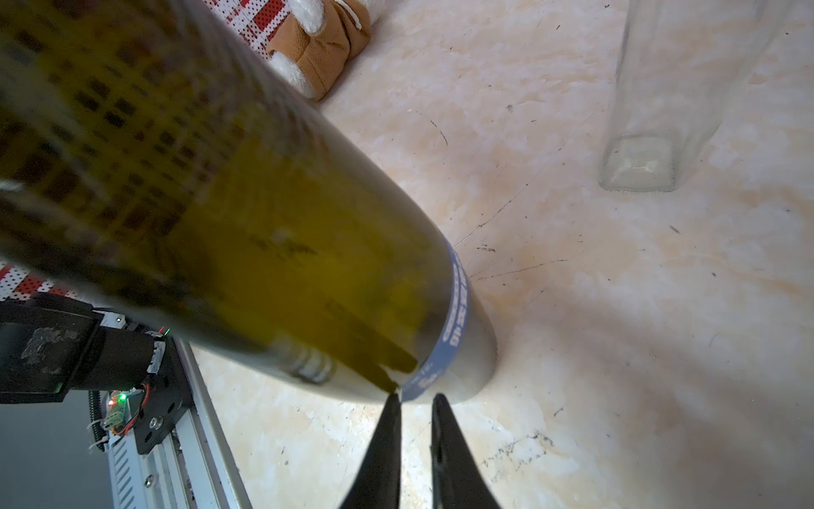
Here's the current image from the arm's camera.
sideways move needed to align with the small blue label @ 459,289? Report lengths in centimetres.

Right: 1.7 cm

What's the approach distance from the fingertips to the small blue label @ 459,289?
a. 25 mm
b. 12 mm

a

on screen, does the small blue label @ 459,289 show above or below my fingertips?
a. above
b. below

a

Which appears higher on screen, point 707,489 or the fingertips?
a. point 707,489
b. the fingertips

b

